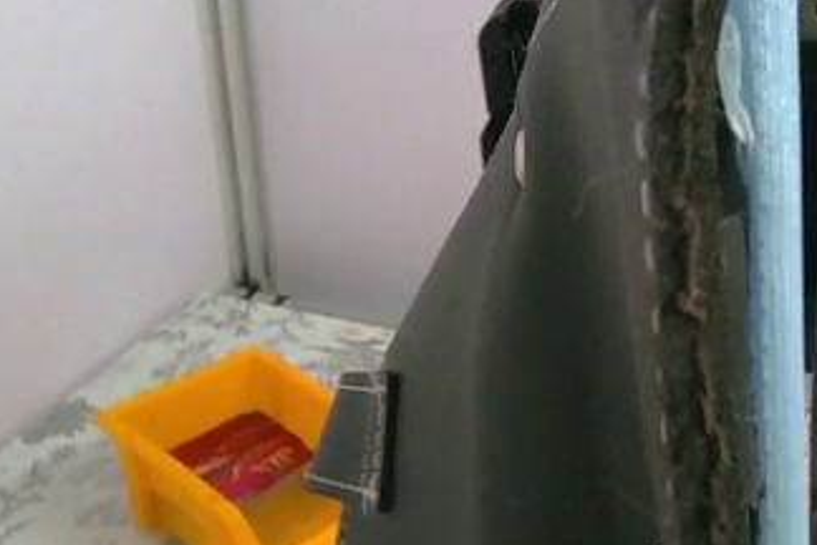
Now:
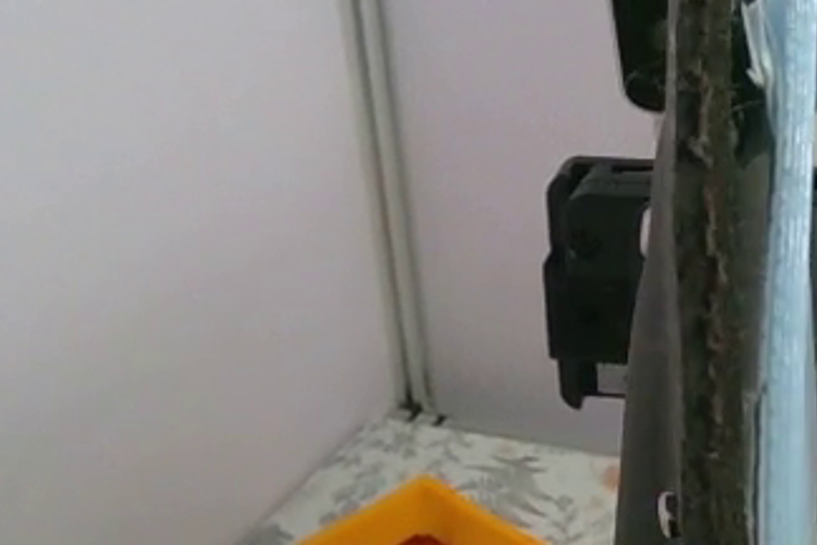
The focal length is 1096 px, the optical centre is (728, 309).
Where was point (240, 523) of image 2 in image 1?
[41, 395]
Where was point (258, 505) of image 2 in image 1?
[63, 377]
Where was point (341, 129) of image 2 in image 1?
out of view
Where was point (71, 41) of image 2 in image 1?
out of view
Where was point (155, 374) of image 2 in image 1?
out of view
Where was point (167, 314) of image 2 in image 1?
out of view
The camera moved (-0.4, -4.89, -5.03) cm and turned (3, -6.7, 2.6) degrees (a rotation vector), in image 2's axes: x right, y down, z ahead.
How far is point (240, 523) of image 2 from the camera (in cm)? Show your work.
In image 1: (41, 395)
Lens distortion: small
With the camera's turn undone = (41, 395) rotated by (-3, 6.7, -2.6) degrees = (210, 472)
Shift in y = 472 - 523 = -51 px
Pixels from centre = 472 - 309 = 163 px
Depth = (focal length * move down - pixels from centre * move ahead) / shift = (1096 * (-4.89) - 163 * (-5.03)) / (-51) = (-5359.44 - (-819.89)) / (-51) = -4539.55 / (-51) = 89.0 cm
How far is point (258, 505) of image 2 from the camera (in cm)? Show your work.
In image 1: (63, 377)
Lens distortion: small
With the camera's turn undone = (63, 377) rotated by (-3, 6.7, -2.6) degrees = (229, 455)
Shift in y = 455 - 505 = -50 px
Pixels from centre = 455 - 309 = 146 px
Depth = (focal length * move down - pixels from centre * move ahead) / shift = (1096 * (-4.89) - 146 * (-5.03)) / (-50) = (-5359.44 - (-734.38)) / (-50) = -4625.06 / (-50) = 92.5 cm
